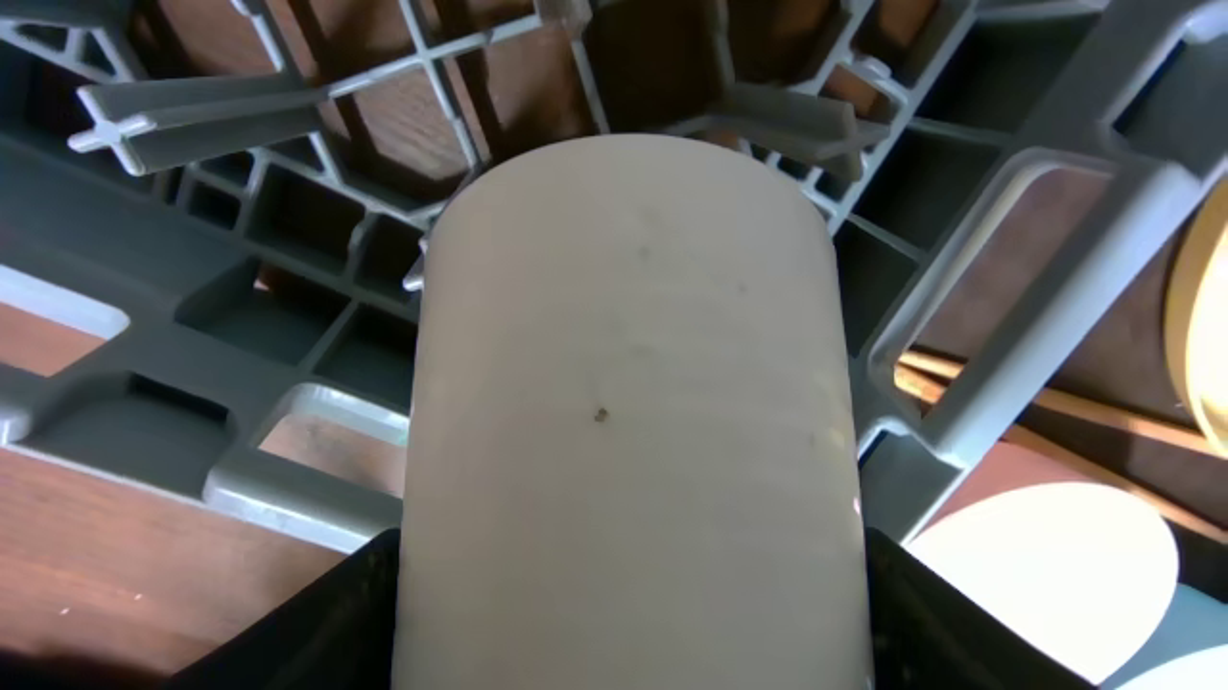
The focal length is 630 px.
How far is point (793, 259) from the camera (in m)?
0.083
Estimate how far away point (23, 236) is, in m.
0.139
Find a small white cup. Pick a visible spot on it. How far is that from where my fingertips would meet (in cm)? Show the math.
Where the fingertips would meet: at (612, 567), depth ≈ 9.5 cm
Small white cup: at (634, 422), depth ≈ 6.8 cm
Ahead = object depth − fingertip depth = 6.8 − 9.5 = -2.7 cm
Right of the fingertips ≈ 0.3 cm
Down from the fingertips ≈ -2.5 cm
Distance = √(ahead² + right² + down²) = √((-2.7)² + 0.3² + (-2.5)²) = 3.7 cm
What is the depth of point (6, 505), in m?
0.225
